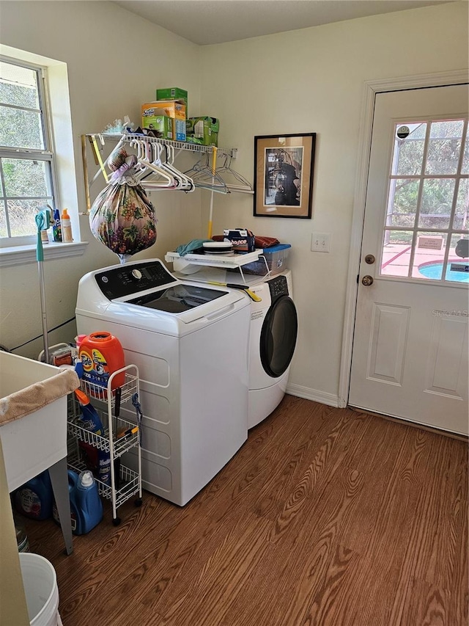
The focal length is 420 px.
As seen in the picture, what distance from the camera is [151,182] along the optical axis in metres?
1.84

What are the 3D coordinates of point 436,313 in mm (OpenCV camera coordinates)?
(1182, 0, 2434)

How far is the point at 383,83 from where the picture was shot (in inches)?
90.0

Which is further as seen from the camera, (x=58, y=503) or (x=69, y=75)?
(x=69, y=75)

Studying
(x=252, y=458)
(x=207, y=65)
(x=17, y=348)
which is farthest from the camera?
(x=207, y=65)

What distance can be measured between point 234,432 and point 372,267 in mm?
1292

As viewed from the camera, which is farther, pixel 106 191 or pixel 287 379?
pixel 287 379

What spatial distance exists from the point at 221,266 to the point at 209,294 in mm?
203

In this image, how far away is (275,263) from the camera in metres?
2.59

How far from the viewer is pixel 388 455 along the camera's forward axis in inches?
92.4

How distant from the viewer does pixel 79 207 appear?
2.17m

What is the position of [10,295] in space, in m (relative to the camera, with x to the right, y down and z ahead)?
(-1.02, -0.08, 1.90)

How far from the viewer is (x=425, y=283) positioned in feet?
7.95

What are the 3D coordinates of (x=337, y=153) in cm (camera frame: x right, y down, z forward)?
(62, -95, 249)

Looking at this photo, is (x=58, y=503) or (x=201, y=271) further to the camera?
(x=201, y=271)

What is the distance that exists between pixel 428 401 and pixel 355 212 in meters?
1.25

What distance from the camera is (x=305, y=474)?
7.17ft

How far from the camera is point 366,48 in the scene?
7.51 ft

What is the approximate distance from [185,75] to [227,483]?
98.4 inches

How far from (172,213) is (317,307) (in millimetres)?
1155

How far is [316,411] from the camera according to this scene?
2795mm

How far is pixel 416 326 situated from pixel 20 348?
2180mm

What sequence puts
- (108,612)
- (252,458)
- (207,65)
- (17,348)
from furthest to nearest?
(207,65) → (252,458) → (17,348) → (108,612)
